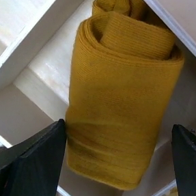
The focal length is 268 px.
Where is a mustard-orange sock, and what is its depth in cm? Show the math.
Pixel: (120, 89)
Edges: (70, 70), (168, 104)
Size in the image = √((168 - 70)² + (104 - 70)²) = 104 px
Real size ≈ 5.0 cm
Depth = focal length · real size / size in the image = 268 · 5.0 / 104 = 12.9 cm
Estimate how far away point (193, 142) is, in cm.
11.4
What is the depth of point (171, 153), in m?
0.169
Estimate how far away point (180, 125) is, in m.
0.142
